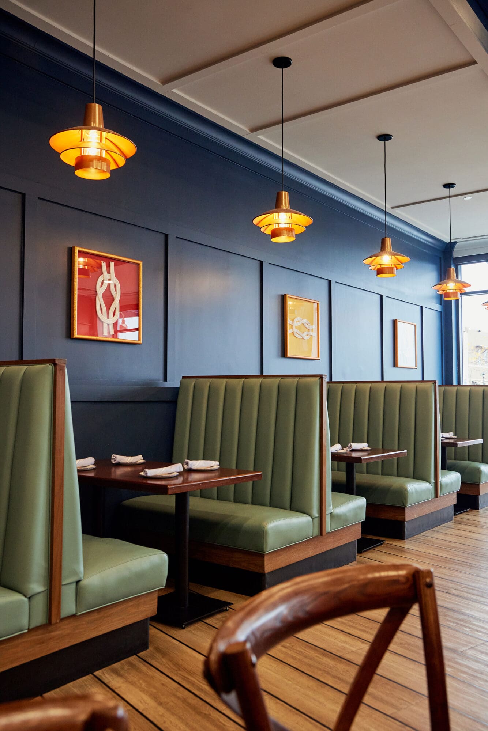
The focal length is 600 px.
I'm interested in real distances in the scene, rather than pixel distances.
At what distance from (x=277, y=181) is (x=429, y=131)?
1.41m

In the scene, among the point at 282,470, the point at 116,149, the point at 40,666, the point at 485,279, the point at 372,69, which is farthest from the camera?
the point at 485,279

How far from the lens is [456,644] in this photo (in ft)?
8.38

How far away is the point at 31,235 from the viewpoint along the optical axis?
3498 mm

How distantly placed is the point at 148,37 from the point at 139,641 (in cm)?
343

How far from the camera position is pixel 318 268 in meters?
6.09

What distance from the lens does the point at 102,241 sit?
3.94 metres

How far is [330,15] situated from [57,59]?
1682 mm

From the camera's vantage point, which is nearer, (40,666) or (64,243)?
(40,666)

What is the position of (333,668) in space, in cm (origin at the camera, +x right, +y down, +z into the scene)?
(35, 118, 233)

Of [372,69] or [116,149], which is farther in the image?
[372,69]

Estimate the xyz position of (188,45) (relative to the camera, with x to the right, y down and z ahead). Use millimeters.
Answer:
(-358, -2053, 3816)

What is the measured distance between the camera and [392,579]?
792 mm

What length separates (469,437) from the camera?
5.79m

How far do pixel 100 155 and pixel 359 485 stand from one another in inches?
120

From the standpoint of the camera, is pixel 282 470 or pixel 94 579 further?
pixel 282 470

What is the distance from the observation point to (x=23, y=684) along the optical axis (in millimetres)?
2061

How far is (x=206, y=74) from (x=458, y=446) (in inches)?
135

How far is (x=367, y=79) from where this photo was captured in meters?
4.26

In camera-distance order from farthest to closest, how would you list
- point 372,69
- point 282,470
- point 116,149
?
point 372,69 → point 282,470 → point 116,149

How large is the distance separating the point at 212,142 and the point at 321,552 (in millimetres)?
3344

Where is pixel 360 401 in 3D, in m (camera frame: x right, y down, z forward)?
(0.97, 0.30, 4.93)

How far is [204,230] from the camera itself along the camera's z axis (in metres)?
4.75
